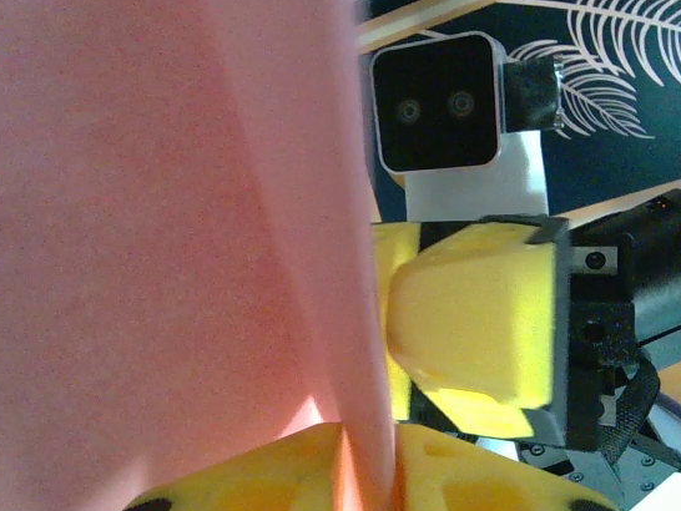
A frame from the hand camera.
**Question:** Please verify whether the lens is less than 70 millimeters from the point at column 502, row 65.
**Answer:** nope

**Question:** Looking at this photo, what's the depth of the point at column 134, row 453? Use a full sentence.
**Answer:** In camera coordinates, the point at column 134, row 453 has a depth of 128 millimeters.

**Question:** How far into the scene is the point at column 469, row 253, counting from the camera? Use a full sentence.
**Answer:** From the look of it, the point at column 469, row 253 is 95 millimeters from the camera.

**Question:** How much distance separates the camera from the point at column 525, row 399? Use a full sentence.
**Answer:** Measured from the camera, the point at column 525, row 399 is 91 millimeters away.

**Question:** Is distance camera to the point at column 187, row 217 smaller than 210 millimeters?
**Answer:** yep

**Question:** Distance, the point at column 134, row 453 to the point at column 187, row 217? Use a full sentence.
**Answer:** The real-world distance between the point at column 134, row 453 and the point at column 187, row 217 is approximately 63 millimeters.

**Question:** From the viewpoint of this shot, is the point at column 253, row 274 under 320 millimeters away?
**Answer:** yep

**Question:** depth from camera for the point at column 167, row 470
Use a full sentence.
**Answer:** In camera coordinates, the point at column 167, row 470 has a depth of 129 millimeters.

